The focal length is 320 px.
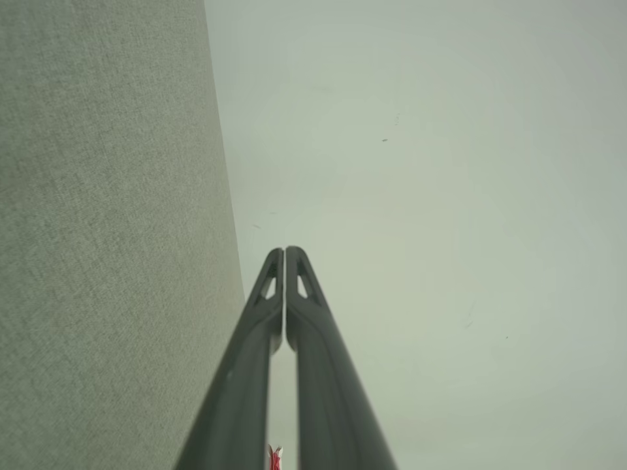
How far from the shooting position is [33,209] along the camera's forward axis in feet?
0.466

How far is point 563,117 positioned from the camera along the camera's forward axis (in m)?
0.508

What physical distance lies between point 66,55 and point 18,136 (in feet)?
0.208

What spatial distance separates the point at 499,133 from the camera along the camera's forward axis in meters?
0.514

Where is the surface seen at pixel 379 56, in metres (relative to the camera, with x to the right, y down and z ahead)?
(0.094, -0.257, 0.475)

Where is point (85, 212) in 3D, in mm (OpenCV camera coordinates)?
(-137, -14, 178)

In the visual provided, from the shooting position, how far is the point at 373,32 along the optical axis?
1.528ft

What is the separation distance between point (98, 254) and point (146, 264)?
0.053 metres

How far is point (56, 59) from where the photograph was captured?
0.158 m

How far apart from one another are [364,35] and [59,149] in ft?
1.446

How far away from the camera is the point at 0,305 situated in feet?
0.408

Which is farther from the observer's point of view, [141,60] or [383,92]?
[383,92]

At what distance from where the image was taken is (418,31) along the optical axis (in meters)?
0.466

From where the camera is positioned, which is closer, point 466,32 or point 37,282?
point 37,282

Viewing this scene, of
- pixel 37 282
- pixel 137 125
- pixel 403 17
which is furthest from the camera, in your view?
pixel 403 17

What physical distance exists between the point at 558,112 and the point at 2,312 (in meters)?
0.669

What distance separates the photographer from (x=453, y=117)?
0.505 metres

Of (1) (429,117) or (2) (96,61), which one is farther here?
(1) (429,117)

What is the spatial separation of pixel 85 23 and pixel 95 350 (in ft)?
0.671

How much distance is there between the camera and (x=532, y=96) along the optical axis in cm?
49.8

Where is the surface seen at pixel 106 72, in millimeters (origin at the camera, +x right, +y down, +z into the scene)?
(-138, -110, 200)

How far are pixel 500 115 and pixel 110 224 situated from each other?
0.543 metres

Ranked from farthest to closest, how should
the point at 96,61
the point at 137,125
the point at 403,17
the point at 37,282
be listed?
the point at 403,17, the point at 137,125, the point at 96,61, the point at 37,282
